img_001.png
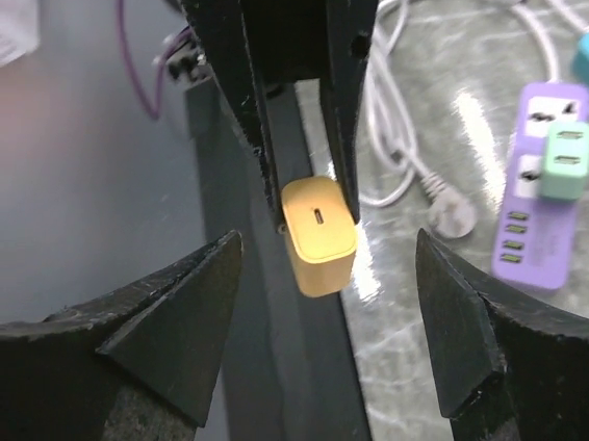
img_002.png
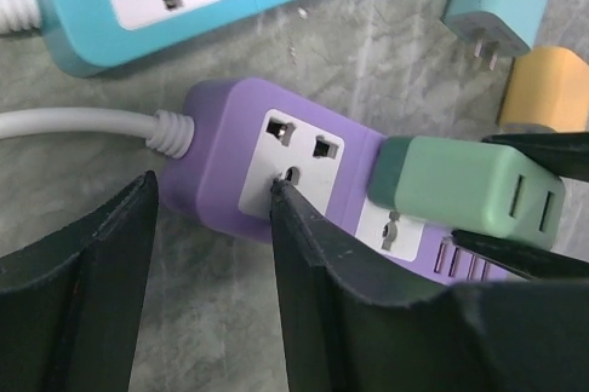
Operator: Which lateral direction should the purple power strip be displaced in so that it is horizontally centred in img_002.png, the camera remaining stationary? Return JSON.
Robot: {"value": "right"}
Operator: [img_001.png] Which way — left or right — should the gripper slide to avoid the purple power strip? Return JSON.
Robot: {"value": "left"}
